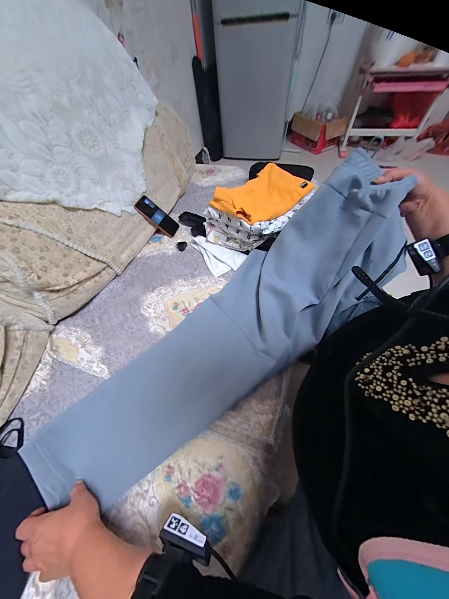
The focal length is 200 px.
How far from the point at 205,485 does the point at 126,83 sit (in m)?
1.03

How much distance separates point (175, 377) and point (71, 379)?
249 mm

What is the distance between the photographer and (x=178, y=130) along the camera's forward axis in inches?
29.99

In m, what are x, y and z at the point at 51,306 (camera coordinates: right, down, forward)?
(-0.438, 0.018, 0.509)

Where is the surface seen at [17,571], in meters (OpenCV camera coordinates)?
(-0.308, 0.403, 0.298)

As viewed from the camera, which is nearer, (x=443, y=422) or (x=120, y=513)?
(x=443, y=422)

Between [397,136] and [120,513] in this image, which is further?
[397,136]

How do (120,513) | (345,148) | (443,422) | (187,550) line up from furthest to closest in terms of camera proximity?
1. (345,148)
2. (120,513)
3. (187,550)
4. (443,422)

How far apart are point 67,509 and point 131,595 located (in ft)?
0.56

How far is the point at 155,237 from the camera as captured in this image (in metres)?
0.74

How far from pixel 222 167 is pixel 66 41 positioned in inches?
23.38

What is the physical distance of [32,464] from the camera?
13.61 inches

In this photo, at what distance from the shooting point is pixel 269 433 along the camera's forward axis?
0.42 m

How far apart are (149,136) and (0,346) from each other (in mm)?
732

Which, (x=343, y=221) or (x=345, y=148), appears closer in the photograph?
(x=343, y=221)

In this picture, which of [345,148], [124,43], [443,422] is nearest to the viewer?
[443,422]

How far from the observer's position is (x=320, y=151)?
204.4 cm

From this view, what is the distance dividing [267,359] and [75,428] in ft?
1.38

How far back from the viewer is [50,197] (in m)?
0.48

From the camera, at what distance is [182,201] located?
85.6cm

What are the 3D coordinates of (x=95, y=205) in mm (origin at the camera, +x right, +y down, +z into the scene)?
(-362, -266, 565)

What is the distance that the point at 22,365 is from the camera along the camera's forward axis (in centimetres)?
45.7

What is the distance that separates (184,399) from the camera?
1.443ft
